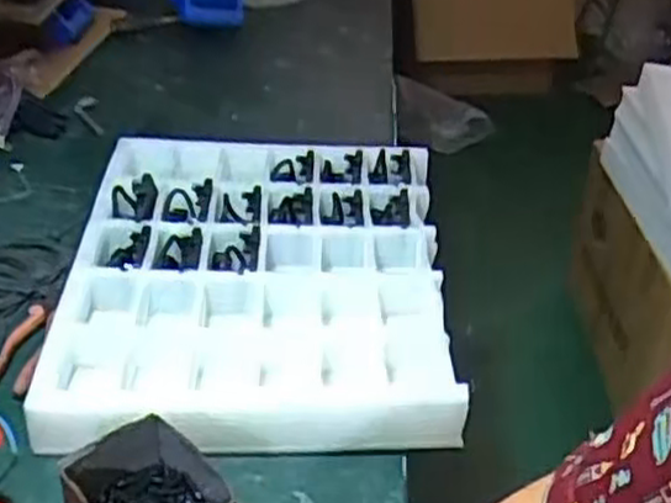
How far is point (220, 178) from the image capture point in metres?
1.198

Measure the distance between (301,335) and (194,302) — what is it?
0.134m

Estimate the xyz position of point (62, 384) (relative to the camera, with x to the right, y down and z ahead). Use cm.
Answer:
(-27.3, 13.3, 91.1)

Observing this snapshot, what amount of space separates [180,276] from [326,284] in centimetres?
16.7

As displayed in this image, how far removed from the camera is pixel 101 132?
53.78 inches

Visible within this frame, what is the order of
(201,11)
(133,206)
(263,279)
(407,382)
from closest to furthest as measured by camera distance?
(407,382) < (263,279) < (133,206) < (201,11)

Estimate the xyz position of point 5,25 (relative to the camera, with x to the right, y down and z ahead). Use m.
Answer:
(-0.489, -0.336, 1.352)

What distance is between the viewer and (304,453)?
2.996 feet

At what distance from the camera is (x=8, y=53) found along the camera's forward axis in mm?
1379

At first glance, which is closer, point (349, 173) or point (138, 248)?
point (138, 248)

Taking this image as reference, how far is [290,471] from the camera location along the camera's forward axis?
2.950 ft

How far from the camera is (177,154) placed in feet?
3.864

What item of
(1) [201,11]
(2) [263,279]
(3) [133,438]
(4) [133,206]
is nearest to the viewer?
(3) [133,438]

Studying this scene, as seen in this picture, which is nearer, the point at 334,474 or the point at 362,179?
the point at 334,474

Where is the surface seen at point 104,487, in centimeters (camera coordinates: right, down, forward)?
(-21.0, 21.5, 82.6)

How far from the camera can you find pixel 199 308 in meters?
1.031

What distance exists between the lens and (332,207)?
117.5cm

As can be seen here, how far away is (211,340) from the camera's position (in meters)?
0.969

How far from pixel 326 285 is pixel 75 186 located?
0.402m

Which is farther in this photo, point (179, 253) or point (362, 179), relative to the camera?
point (362, 179)

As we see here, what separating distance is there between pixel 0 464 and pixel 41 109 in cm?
63.6

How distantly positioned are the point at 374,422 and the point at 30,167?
2.160 feet

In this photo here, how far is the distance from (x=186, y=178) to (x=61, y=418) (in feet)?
1.330
